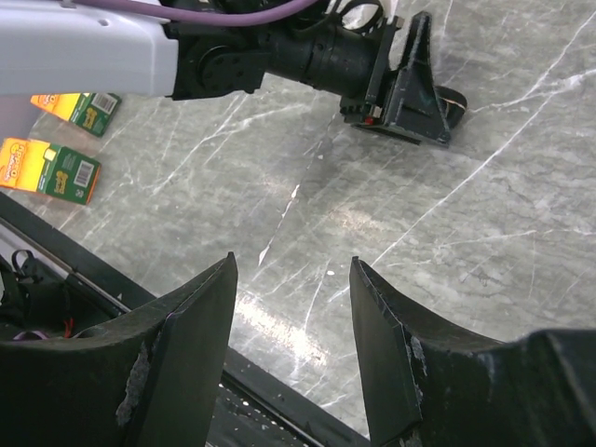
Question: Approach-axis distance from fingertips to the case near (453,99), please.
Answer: 276 mm

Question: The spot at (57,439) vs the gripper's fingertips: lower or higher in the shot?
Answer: lower

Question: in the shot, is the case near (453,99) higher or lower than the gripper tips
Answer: higher

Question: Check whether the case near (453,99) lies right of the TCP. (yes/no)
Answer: yes

